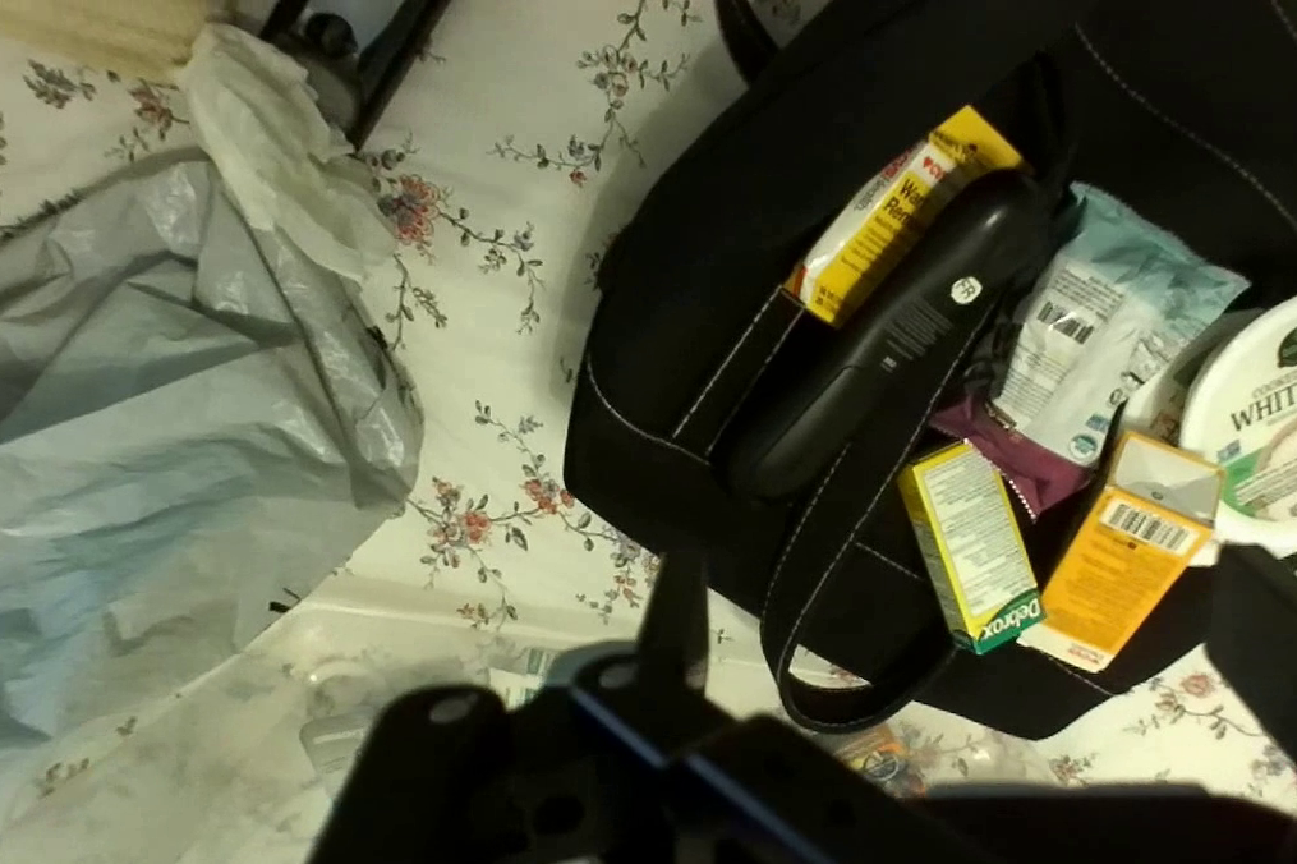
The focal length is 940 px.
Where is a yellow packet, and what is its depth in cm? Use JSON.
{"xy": [904, 224], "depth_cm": 41.1}
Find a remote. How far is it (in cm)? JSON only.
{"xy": [890, 340], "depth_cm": 40.9}
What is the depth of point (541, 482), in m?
0.55
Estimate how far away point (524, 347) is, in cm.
52.1
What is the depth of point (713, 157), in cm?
37.5
